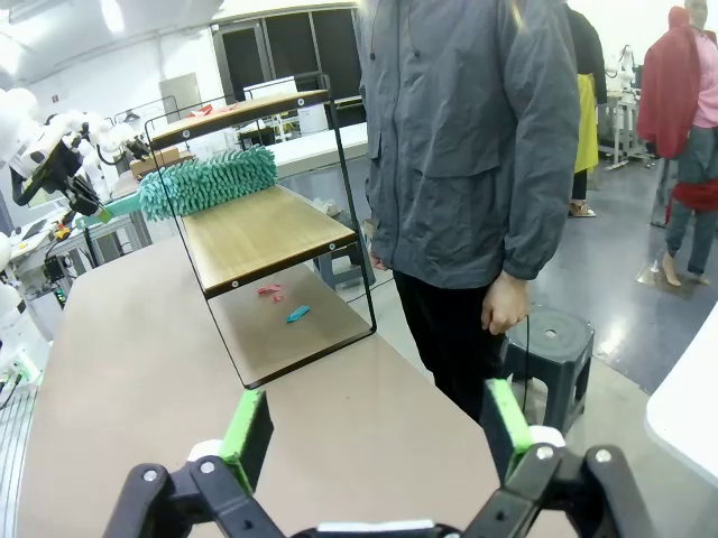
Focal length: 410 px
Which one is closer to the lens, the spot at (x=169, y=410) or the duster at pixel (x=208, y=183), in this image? the spot at (x=169, y=410)
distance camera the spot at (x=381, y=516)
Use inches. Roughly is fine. around 13 in
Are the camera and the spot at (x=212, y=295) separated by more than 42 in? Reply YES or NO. NO
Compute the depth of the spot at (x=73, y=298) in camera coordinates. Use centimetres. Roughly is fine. around 90 cm
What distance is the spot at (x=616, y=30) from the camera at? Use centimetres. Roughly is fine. around 326 cm
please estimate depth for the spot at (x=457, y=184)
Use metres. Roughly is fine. around 0.61 m
